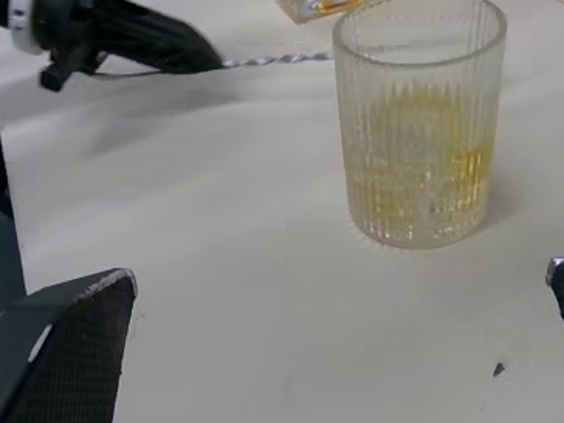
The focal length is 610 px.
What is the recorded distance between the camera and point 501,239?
0.909 ft

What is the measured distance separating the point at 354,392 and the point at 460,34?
0.518ft

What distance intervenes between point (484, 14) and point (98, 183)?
0.220 metres

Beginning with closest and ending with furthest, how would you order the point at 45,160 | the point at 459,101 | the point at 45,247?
the point at 459,101, the point at 45,247, the point at 45,160

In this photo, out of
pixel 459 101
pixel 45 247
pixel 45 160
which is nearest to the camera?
pixel 459 101

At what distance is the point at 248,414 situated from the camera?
0.742 feet

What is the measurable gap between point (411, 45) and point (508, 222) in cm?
9.3

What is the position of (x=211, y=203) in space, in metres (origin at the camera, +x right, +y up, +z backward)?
(-0.037, 0.004, -0.322)

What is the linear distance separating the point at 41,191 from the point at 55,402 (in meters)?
0.302

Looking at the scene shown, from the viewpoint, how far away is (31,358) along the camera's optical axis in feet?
0.216

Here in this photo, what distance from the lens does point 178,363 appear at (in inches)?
9.77

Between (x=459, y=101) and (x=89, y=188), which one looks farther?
(x=89, y=188)

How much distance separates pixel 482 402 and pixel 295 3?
1.108 feet

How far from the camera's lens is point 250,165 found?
34.3 centimetres

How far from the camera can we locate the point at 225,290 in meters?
0.275

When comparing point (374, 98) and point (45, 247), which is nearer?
point (374, 98)

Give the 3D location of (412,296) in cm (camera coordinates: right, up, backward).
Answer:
(5.6, -3.7, -26.0)

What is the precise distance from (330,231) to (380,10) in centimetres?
10.3

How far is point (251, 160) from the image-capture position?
1.134ft

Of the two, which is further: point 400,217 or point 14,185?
point 14,185

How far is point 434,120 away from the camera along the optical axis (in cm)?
23.2

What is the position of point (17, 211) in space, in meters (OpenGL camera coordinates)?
(-0.147, 0.000, -0.338)

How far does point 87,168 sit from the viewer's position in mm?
361
